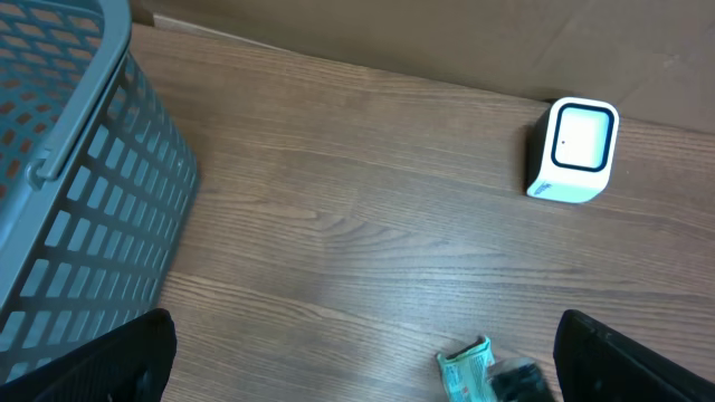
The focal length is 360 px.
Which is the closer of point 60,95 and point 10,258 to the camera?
point 10,258

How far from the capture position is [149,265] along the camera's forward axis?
412mm

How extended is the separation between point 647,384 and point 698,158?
26.68 inches

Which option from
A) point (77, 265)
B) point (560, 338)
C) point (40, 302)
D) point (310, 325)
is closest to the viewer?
point (560, 338)

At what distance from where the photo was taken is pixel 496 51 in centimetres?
51.1

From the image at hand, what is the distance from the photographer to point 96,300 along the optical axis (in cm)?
32.7

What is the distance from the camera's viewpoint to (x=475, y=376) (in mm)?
443

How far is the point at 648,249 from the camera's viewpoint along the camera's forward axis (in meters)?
0.502

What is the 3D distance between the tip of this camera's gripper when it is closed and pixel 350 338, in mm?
396

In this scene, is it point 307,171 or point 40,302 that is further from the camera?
point 307,171

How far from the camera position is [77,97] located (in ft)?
0.806

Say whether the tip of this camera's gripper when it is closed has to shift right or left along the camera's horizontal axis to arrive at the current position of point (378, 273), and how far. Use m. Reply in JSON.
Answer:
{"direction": "right", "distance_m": 0.026}

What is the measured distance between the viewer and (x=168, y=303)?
0.477 metres

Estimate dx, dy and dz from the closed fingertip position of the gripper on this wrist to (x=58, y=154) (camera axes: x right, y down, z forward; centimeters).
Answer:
(-19.1, -6.5, 13.4)

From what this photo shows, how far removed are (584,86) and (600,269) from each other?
0.266 metres

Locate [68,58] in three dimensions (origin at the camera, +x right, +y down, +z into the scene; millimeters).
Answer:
(-360, -179, 444)

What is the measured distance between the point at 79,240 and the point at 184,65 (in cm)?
39.9

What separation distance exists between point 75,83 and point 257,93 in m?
0.245

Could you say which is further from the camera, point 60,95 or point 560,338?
point 60,95

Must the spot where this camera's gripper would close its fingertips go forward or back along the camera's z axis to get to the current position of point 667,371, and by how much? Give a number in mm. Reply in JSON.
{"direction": "back", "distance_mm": 34}

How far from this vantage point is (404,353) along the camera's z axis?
0.460 metres

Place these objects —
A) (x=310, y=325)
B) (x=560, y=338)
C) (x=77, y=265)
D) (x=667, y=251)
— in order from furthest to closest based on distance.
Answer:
(x=667, y=251) > (x=310, y=325) > (x=77, y=265) > (x=560, y=338)

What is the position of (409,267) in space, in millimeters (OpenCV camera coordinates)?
(67, 88, 493)

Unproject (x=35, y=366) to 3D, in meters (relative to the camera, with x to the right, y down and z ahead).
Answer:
(-0.244, 0.124, 0.271)

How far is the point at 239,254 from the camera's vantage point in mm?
497

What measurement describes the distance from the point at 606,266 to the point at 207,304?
0.543m

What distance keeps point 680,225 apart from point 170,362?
659 mm
